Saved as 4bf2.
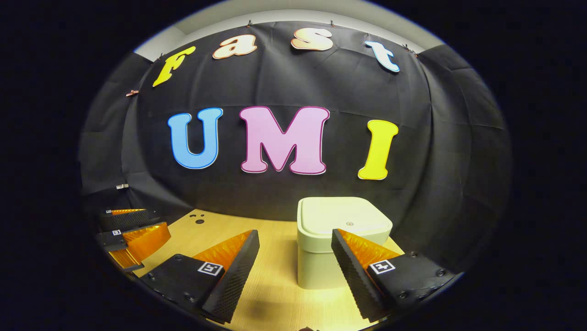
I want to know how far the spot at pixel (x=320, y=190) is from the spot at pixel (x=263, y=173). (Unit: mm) 264 millimeters
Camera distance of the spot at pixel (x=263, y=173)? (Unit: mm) 621 millimeters
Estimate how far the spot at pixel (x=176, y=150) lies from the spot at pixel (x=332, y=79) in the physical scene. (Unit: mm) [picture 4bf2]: 790 millimeters
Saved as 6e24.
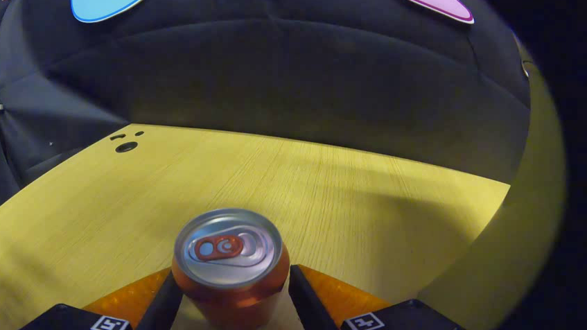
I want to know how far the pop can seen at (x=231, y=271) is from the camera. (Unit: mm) 85 millimeters
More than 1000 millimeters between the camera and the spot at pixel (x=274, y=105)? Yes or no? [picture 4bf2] no
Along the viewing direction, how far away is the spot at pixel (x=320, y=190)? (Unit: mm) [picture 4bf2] 642 millimeters
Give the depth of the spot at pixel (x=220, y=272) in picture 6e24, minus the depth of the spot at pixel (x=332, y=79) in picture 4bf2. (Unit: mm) -386 millimeters
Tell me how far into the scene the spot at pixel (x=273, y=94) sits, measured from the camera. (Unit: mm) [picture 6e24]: 378 millimeters
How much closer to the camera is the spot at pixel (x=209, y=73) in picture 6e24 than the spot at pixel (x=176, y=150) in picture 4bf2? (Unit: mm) 188 millimeters
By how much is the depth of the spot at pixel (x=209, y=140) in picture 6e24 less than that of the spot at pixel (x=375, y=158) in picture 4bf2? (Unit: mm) 122 millimeters
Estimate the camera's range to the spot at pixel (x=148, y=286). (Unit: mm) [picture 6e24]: 87 millimeters
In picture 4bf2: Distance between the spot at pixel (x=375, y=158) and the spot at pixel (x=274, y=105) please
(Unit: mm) 485 millimeters
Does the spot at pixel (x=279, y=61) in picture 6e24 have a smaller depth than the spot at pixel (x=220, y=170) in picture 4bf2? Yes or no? yes
